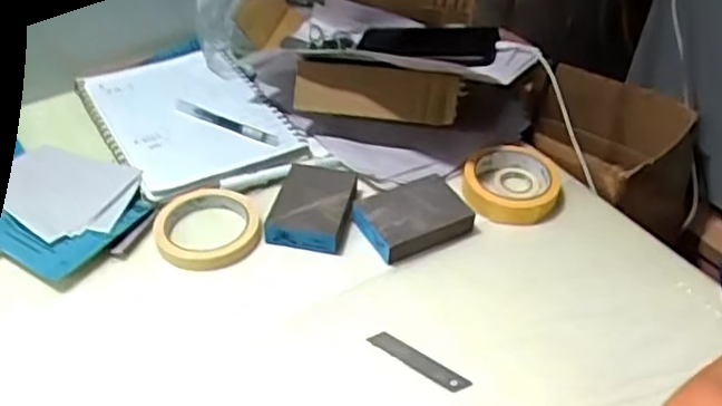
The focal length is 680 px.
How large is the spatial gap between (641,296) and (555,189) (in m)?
0.137

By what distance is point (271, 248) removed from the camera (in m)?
0.656

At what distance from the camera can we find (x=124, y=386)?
1.932 ft

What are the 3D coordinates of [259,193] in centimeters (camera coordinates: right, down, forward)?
(-10.7, -1.0, 71.3)

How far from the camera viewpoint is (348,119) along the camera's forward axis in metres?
0.751

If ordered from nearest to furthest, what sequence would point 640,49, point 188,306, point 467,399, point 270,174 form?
1. point 467,399
2. point 188,306
3. point 270,174
4. point 640,49

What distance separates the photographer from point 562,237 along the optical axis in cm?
65.8

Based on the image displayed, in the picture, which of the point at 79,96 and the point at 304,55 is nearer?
the point at 304,55

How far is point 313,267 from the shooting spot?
25.21 inches

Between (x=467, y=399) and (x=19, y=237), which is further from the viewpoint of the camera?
(x=19, y=237)

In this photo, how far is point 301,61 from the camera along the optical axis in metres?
0.754

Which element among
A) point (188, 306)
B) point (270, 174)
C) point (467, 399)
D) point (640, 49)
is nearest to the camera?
point (467, 399)

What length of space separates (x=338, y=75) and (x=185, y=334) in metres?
0.328

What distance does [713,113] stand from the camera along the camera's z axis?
78.6 centimetres

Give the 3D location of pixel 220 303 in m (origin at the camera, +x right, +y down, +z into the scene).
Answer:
(-0.126, 0.090, 0.613)

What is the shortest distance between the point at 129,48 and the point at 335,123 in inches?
15.34

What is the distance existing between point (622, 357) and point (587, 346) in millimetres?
29

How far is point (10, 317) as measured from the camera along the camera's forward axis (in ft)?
1.985

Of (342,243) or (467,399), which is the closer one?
(467,399)

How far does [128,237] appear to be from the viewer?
0.646 metres

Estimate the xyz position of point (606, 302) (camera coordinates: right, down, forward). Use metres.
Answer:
(0.220, 0.089, 0.611)

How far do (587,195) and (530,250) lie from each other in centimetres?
11.3

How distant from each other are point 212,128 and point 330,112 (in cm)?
13.5
